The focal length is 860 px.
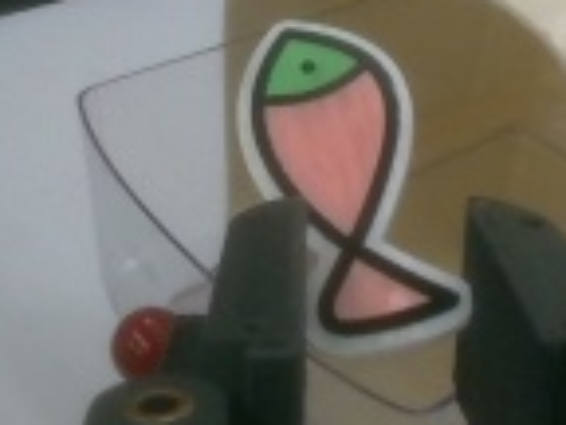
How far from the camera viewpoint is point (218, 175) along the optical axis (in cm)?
25.5

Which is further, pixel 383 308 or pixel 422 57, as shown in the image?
pixel 422 57

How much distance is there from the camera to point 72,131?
0.475m

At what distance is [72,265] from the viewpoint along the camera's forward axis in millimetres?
396

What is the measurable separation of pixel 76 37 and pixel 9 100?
3.16 inches

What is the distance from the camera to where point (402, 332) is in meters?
0.091

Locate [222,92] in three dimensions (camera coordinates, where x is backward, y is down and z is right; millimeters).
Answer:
(-239, -33, -17)

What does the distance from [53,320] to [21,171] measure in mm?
109

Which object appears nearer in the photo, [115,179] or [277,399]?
[277,399]

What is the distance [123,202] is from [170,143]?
2.11 inches

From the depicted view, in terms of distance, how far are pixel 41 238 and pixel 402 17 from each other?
8.62 inches

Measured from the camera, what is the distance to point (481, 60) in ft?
1.013

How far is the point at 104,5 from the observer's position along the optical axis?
0.588 metres

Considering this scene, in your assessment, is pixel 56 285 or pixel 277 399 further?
pixel 56 285

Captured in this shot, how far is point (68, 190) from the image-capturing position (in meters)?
0.436

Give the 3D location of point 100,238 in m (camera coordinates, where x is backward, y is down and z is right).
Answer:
(-0.219, 0.006, -0.046)

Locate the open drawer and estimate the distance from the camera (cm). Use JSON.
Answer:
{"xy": [155, 159], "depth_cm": 23.3}

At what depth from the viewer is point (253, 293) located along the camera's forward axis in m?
0.081
